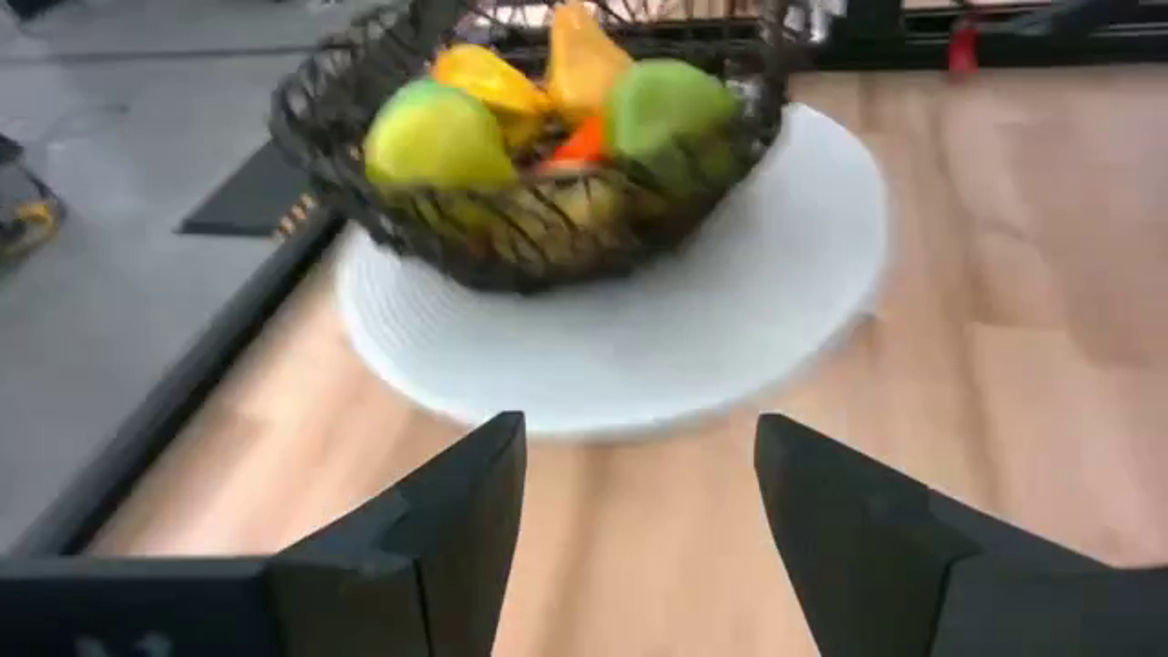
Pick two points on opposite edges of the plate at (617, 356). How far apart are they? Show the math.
Real size ≈ 31.2 cm
Opposite edges: (376, 372), (887, 221)
Size in pixels = sqrt((887 - 376)^2 + (372 - 221)^2) = 533 px
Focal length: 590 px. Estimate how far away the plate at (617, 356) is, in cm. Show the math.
Distance = focal length * real size / size in pixels = 590 * 31.2 / 533 = 34.5 cm
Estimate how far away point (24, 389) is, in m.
1.652
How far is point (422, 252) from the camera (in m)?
0.319
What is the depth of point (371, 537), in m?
0.061
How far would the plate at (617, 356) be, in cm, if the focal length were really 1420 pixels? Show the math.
Distance = focal length * real size / size in pixels = 1420 * 31.2 / 533 = 83.1 cm
